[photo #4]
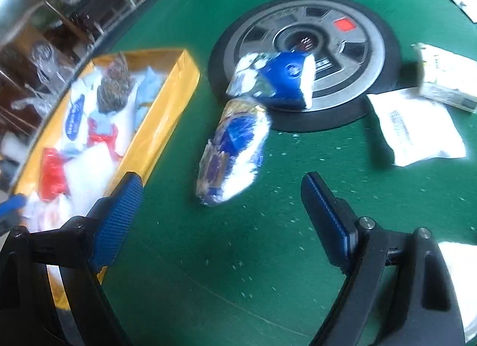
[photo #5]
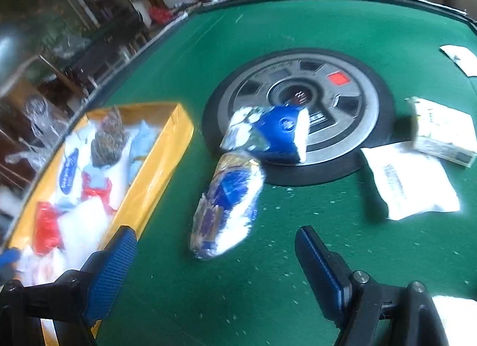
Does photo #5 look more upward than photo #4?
Yes.
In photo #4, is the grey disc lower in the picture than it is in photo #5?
No.
